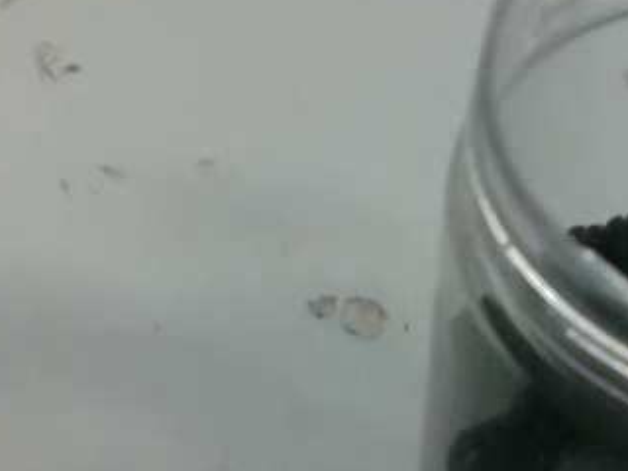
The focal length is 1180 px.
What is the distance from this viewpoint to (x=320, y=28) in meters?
0.358

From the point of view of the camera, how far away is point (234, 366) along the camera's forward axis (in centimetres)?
29.0

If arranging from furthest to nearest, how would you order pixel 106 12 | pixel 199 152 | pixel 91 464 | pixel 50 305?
pixel 106 12, pixel 199 152, pixel 50 305, pixel 91 464

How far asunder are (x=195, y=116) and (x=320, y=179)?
42 mm

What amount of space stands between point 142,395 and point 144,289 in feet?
0.100

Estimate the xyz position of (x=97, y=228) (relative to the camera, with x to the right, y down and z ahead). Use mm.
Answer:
(-56, -2, 316)

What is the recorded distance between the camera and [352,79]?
346 millimetres

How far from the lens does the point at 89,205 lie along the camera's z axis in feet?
1.050

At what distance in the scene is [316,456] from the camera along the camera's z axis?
0.275 metres

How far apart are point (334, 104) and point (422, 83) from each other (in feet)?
0.088

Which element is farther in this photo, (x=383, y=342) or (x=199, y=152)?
(x=199, y=152)

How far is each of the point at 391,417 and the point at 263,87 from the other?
0.365ft

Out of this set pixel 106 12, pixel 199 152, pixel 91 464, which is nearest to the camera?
pixel 91 464

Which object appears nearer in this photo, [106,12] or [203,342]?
[203,342]

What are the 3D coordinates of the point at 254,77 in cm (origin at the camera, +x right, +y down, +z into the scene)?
(-1.7, -4.5, 34.7)

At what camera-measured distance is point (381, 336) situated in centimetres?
29.4

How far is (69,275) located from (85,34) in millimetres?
86

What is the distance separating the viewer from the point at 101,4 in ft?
1.197

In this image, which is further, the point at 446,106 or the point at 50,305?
the point at 446,106

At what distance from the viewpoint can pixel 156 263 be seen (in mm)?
309

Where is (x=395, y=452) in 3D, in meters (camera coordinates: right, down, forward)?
(0.019, 0.051, 0.275)

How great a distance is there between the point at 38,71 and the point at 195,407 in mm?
120

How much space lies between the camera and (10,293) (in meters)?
0.304
